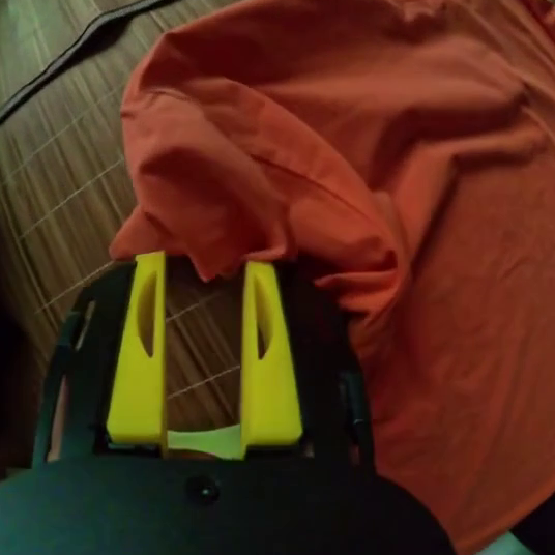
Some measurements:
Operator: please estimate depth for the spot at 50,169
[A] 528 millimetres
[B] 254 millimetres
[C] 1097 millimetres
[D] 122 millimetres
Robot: [B] 254 millimetres
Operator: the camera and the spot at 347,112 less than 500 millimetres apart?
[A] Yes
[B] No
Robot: [A] Yes
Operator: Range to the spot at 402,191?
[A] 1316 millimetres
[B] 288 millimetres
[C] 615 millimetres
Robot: [B] 288 millimetres
